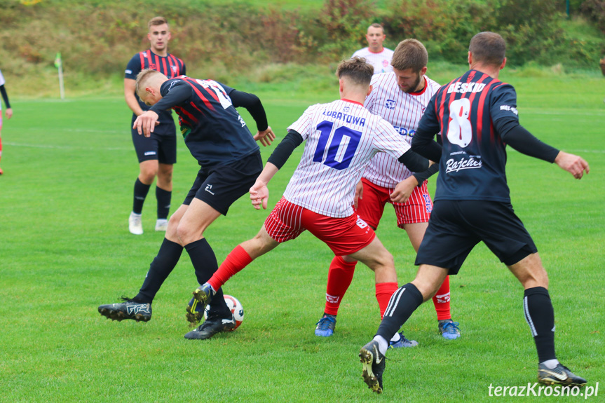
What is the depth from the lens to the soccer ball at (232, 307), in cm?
1025.0
